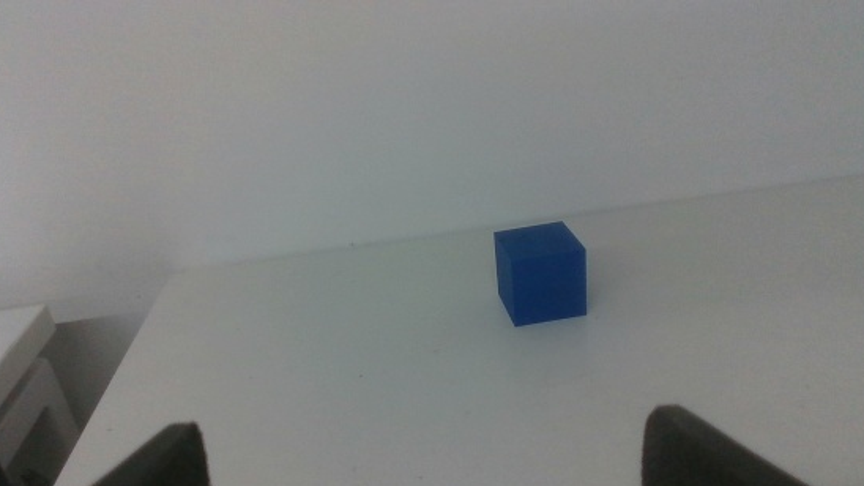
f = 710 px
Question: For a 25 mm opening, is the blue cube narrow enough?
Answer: no

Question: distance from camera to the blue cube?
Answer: Somewhere near 472 mm.

